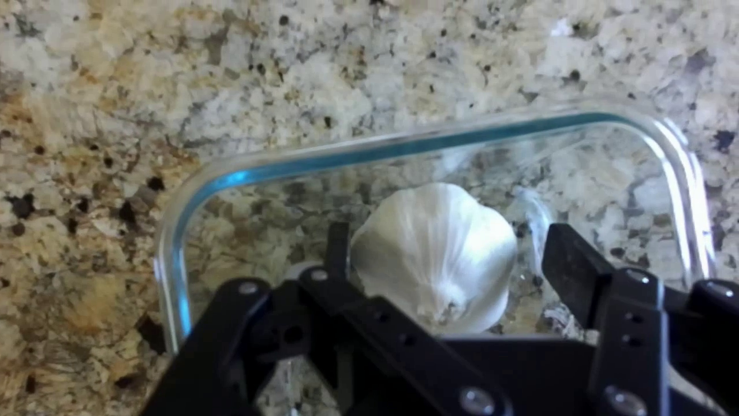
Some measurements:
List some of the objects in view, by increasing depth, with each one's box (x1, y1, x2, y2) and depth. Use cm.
- white garlic bulb: [351, 183, 517, 334], 14.4 cm
- clear glass container: [155, 101, 714, 354], 18.9 cm

